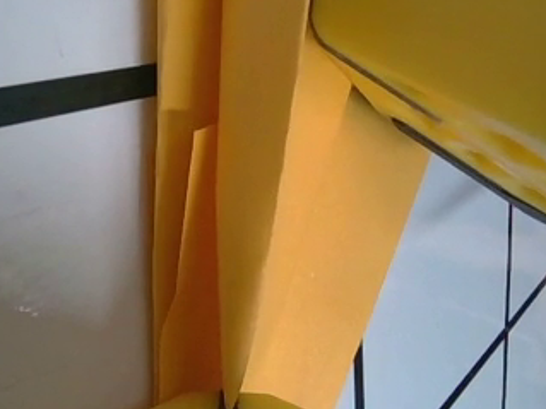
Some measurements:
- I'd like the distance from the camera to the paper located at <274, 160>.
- Looks like 0.081 meters.
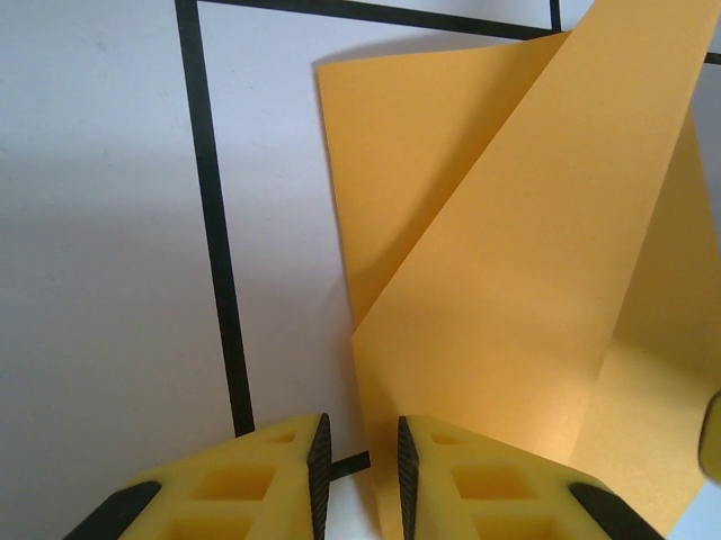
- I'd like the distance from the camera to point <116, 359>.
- Looks like 0.079 meters.
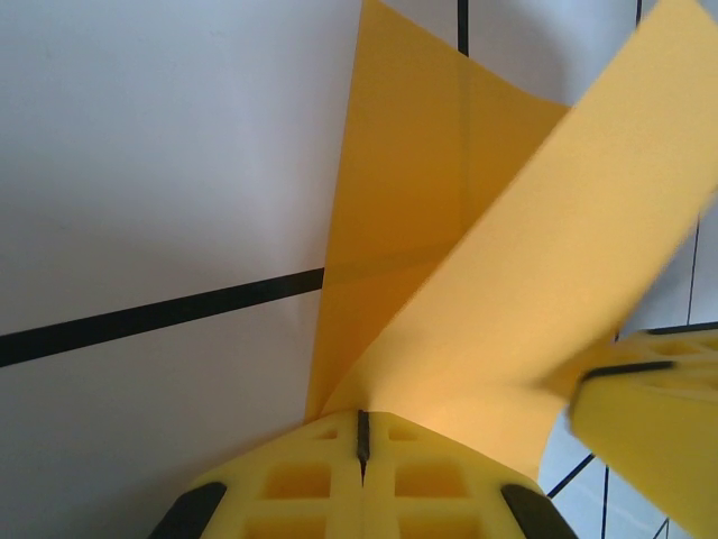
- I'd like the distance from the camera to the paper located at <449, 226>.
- Looks like 0.105 meters.
